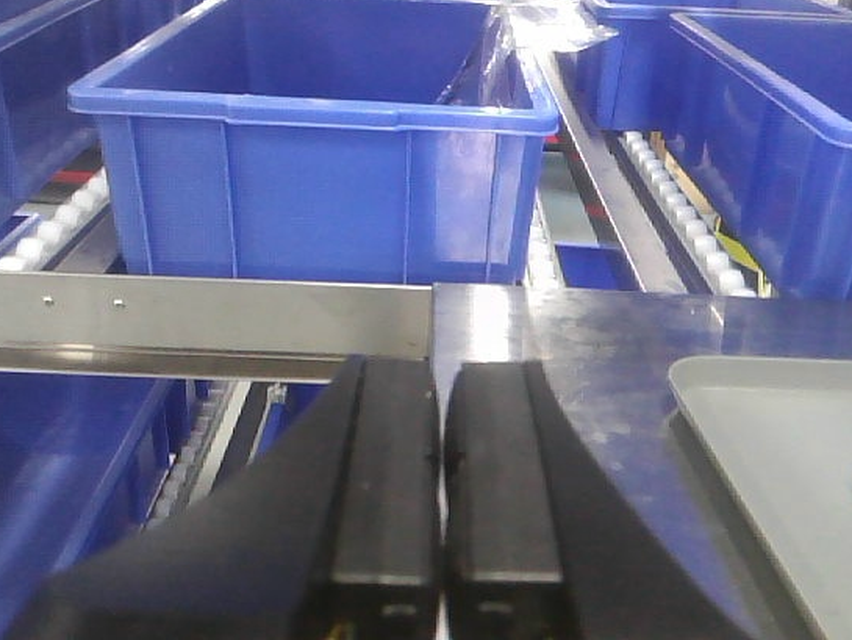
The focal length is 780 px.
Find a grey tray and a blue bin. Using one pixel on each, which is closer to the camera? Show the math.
Grey tray: pixel (782, 424), depth ≈ 41.1 cm
Blue bin: pixel (279, 140), depth ≈ 56.0 cm
Compare the depths: 41.1 < 56.0
Closer: grey tray
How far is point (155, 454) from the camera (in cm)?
120.5
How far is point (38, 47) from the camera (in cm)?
75.7
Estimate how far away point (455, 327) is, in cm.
51.8
